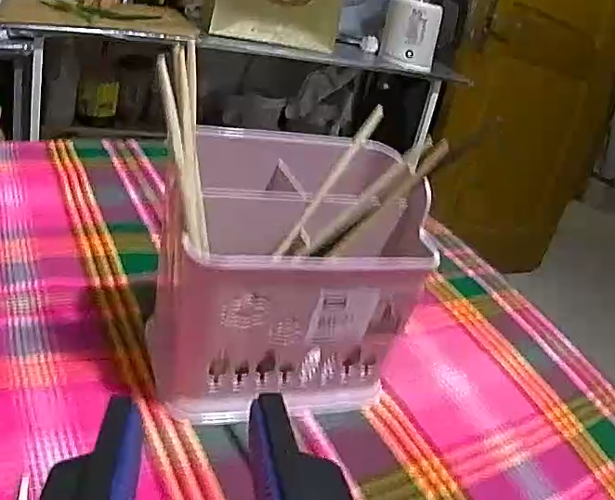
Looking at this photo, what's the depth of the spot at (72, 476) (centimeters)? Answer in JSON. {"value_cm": 8.5}
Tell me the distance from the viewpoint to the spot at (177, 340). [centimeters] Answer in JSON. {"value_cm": 29.4}
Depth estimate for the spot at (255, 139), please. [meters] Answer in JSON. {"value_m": 0.341}
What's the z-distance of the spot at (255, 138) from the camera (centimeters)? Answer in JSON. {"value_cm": 34.0}
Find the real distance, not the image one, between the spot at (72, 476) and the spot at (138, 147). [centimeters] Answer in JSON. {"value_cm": 58.4}
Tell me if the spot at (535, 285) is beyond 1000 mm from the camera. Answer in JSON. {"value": true}
